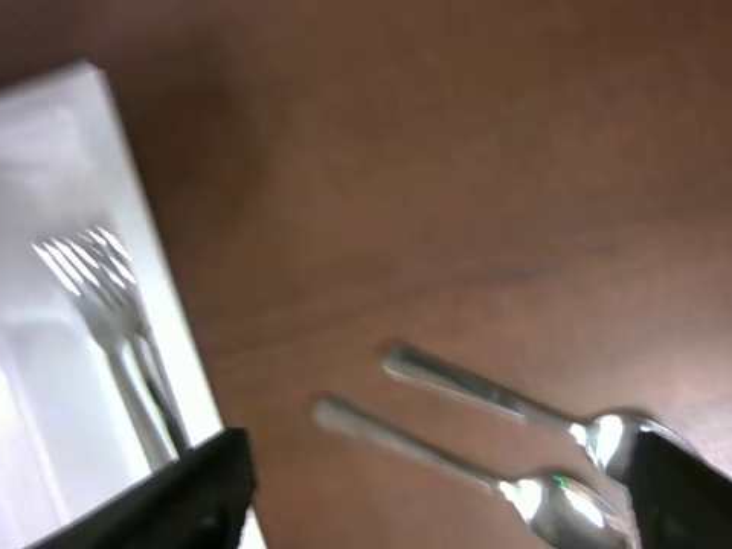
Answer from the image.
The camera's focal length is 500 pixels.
**Question:** Filling the blank in 'the metal fork at pixel (89, 260) is to the ___ of the steel spoon at pixel (572, 519)', which word makes it false, left or right?
**Answer:** right

**Question:** To slide the metal fork at pixel (89, 260) until it touches the steel spoon at pixel (572, 519), which way, right or left, must the metal fork at pixel (89, 260) be pushed as seen in the image?
**Answer:** right

